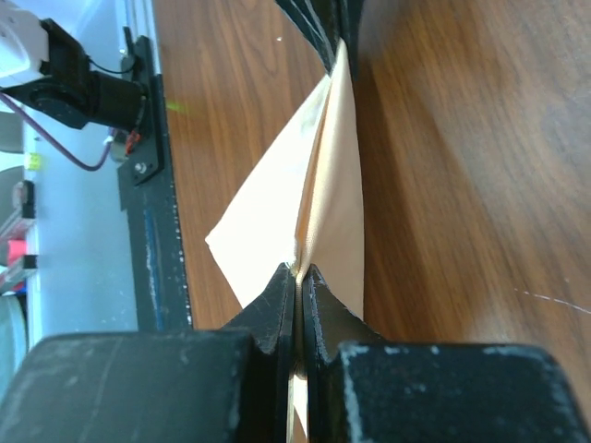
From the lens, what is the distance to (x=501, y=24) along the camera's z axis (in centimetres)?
21.4

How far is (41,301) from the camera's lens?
709 mm

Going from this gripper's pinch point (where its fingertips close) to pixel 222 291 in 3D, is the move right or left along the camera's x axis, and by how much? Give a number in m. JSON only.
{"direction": "left", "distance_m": 0.080}

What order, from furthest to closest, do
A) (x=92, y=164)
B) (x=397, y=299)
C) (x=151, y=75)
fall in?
1. (x=92, y=164)
2. (x=151, y=75)
3. (x=397, y=299)

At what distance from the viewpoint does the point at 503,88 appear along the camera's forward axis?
0.212 m

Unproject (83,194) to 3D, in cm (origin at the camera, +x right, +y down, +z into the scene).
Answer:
(-36.5, -5.5, 59.9)

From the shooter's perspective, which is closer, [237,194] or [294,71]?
[294,71]

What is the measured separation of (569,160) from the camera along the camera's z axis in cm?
19.0

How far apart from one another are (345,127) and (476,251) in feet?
0.353

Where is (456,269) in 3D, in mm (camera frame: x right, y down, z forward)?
(95, 26, 224)

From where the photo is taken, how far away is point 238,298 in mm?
348

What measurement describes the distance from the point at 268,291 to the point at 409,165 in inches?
6.76

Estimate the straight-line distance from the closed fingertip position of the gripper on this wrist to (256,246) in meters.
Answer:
0.193

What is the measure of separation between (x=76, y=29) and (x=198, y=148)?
1.620 feet

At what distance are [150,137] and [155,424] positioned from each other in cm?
48.1

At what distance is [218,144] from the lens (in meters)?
0.384

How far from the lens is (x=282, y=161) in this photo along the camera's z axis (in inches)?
12.56

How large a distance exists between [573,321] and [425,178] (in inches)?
4.50

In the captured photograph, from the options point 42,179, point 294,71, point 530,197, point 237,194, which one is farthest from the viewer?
point 42,179

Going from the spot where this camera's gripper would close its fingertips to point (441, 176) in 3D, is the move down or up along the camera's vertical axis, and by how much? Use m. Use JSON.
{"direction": "up", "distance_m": 0.050}

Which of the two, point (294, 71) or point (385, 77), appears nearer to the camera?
point (385, 77)

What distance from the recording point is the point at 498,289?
0.686 feet

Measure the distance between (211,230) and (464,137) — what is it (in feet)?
0.853

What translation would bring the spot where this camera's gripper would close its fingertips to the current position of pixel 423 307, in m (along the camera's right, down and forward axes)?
(0.080, 0.035, 0.087)

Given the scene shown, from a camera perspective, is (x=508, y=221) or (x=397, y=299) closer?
(x=508, y=221)

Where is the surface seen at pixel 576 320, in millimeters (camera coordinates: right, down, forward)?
(141, 48, 185)

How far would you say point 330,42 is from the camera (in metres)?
0.224
